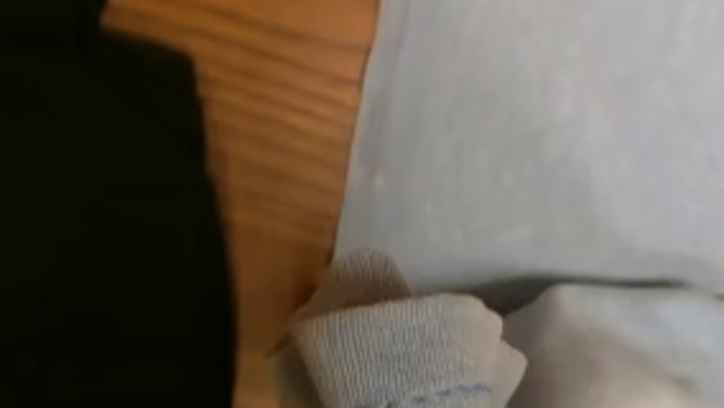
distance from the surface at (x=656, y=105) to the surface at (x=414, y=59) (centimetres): 8.7
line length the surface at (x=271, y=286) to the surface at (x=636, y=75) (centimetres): 14.6
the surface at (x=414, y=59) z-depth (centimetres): 27.9
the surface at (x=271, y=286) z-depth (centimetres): 28.4
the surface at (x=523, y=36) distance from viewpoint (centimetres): 28.0
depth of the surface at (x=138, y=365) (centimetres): 27.7
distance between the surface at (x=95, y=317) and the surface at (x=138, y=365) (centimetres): 2.1
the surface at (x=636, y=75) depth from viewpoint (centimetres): 28.2
